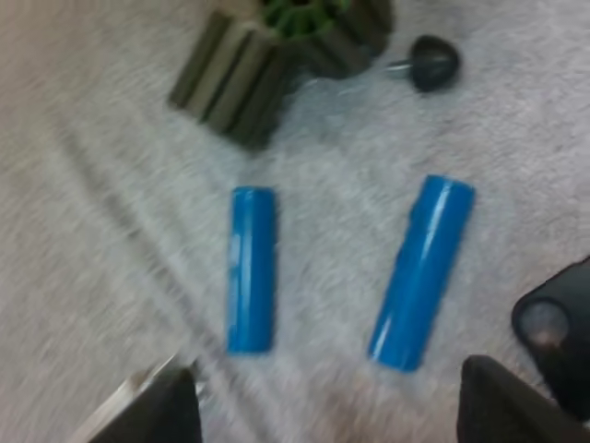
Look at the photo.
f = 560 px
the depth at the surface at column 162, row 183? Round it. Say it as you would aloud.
twenty-six centimetres
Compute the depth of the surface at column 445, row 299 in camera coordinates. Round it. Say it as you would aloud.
twenty centimetres
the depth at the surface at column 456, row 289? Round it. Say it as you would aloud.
twenty centimetres
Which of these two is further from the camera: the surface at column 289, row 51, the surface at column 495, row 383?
the surface at column 289, row 51
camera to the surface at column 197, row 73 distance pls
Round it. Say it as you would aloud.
twenty-two centimetres
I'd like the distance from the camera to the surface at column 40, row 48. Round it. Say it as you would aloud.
thirty-one centimetres
